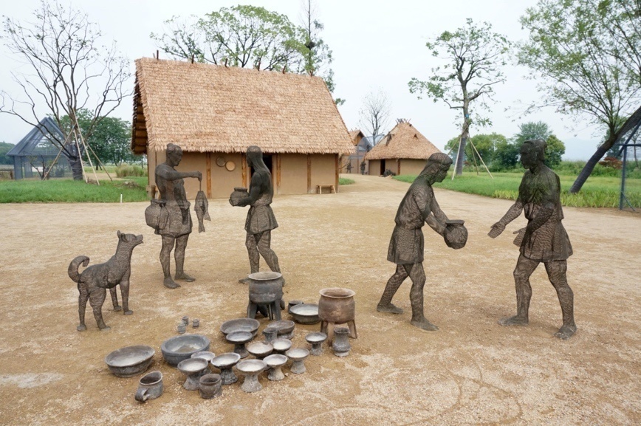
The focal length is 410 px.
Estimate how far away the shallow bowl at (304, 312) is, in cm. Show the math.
Endpoints: (289, 313), (318, 313)
True size ≈ 32.0 cm
Apparent size = 318 - 289 = 29 px
Distance = focal length × true size / apparent size = 410 × 32.0 / 29 = 452.4 cm
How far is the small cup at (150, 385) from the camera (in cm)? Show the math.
Endpoints: (147, 373), (147, 401)
True size ≈ 20.3 cm
Apparent size = 401 - 373 = 28 px
Distance = focal length × true size / apparent size = 410 × 20.3 / 28 = 297.2 cm
